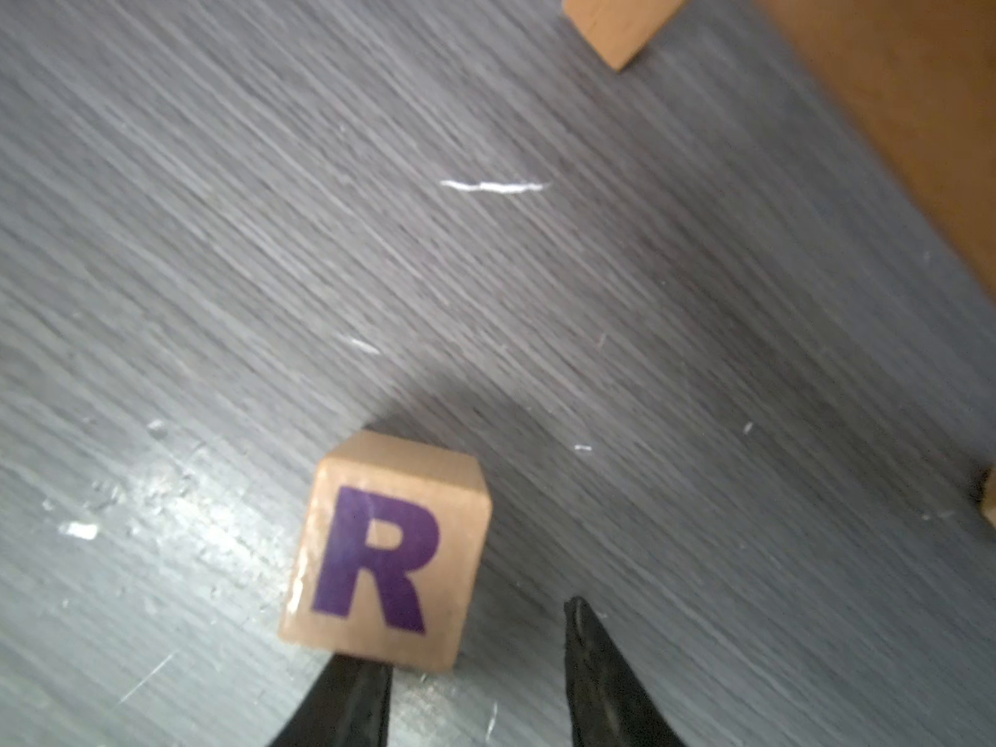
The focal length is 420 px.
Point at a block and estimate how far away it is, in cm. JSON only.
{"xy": [396, 527], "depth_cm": 6.5}
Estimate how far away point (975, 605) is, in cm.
11.0
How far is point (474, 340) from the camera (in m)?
0.10
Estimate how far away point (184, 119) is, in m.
0.09
